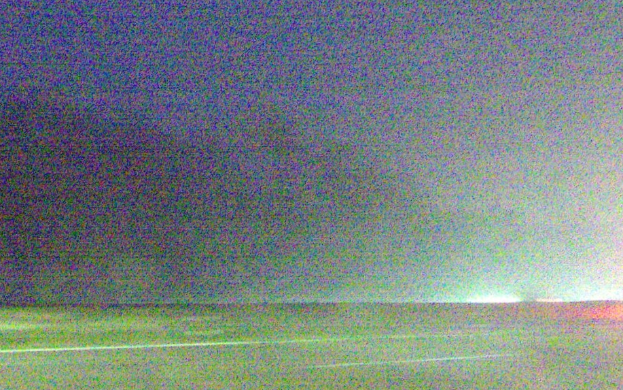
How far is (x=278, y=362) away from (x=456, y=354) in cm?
438

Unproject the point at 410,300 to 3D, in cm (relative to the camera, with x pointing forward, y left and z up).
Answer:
(2518, -354, -370)

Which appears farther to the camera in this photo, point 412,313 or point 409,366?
point 412,313

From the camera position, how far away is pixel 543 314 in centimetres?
2515

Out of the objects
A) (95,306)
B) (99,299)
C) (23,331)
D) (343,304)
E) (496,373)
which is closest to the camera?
(496,373)

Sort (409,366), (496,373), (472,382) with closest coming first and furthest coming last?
(472,382), (496,373), (409,366)

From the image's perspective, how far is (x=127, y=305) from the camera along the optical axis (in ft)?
47.9

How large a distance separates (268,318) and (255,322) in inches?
18.9

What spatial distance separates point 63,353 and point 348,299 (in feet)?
43.5

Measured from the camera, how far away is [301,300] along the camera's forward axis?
58.8 feet

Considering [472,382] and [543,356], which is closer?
[472,382]

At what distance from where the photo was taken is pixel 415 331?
19.7 meters

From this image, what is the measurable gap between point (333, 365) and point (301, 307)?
276 inches

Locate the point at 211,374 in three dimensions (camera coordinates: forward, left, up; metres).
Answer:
(9.64, 1.47, -2.53)

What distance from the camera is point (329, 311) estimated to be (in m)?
18.6

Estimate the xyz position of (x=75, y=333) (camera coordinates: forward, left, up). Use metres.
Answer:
(13.60, 5.05, -2.80)

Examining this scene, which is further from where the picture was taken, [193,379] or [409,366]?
[409,366]

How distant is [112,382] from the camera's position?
27.9 ft

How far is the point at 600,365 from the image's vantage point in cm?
1280

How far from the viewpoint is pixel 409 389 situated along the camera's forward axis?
920cm

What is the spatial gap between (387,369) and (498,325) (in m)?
12.3

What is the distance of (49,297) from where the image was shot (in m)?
16.3

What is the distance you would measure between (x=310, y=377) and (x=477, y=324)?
13.6 meters
